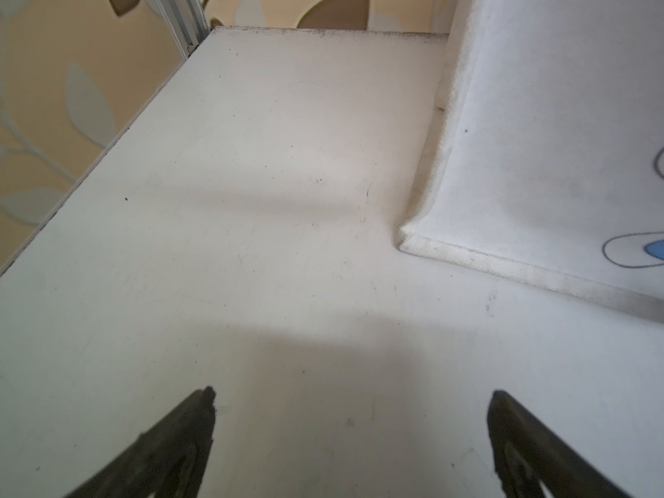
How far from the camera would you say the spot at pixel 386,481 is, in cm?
11.7 cm
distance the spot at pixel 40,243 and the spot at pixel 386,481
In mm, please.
255 mm
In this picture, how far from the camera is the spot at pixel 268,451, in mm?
128 mm
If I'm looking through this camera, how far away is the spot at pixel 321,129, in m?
0.242 m
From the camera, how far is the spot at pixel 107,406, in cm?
14.5 cm
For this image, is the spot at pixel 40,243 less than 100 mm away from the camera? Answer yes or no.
No
